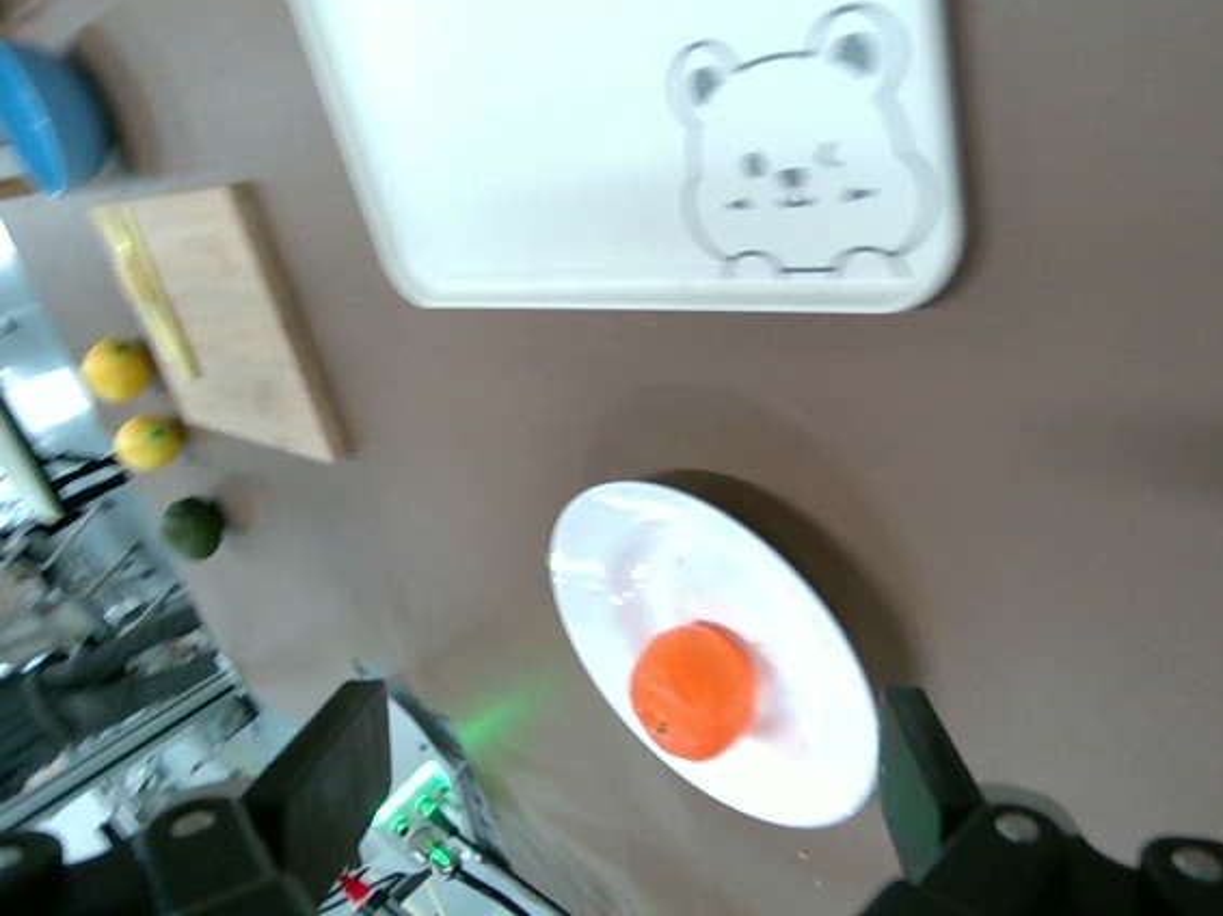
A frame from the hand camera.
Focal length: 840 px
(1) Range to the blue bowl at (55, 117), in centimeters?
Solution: 72.8
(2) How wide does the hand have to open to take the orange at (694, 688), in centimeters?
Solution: 7.0
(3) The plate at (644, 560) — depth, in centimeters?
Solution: 50.2
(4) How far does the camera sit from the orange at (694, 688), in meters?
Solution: 0.452
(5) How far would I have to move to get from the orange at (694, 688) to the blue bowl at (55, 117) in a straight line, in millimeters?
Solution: 746
